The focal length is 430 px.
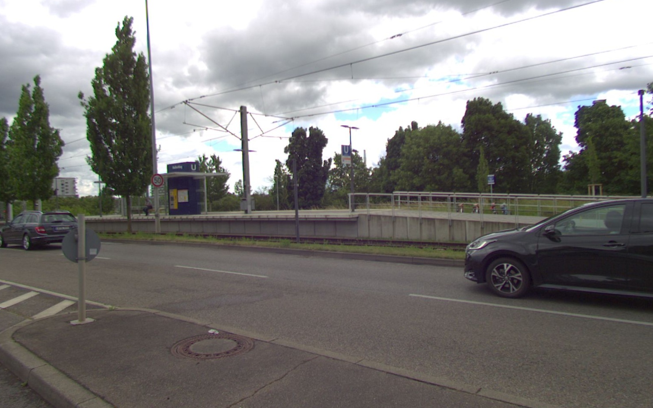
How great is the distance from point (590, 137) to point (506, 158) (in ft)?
21.9

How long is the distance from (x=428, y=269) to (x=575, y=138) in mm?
36035

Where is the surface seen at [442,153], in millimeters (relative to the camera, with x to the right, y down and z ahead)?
(10414, -4414, 39270)

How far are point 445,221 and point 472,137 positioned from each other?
25190 mm

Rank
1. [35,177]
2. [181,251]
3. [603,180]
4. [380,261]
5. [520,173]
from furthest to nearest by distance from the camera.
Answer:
[520,173] > [603,180] > [35,177] > [181,251] > [380,261]

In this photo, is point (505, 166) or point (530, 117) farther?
point (530, 117)

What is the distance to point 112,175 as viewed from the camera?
767 inches

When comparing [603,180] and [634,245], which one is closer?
[634,245]

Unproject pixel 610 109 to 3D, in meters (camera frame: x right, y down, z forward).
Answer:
(24.67, -8.01, 38.57)

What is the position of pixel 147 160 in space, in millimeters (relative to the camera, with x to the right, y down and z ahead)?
(-8694, -2039, 20568)

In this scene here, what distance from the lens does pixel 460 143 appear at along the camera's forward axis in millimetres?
40209

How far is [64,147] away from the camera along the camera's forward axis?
2826 centimetres

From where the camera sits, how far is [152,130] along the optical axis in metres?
18.6

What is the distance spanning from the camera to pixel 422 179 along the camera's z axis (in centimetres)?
3949

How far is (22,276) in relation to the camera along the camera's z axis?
9395mm

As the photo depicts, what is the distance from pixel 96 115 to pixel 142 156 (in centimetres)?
264

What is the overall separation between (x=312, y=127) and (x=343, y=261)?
143 ft

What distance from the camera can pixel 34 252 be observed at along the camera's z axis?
14938 mm

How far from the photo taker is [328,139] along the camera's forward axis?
174 ft

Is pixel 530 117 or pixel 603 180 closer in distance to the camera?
pixel 603 180

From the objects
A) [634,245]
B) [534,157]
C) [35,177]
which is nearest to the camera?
[634,245]

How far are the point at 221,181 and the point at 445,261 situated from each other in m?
40.5

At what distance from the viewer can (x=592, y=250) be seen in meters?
6.10
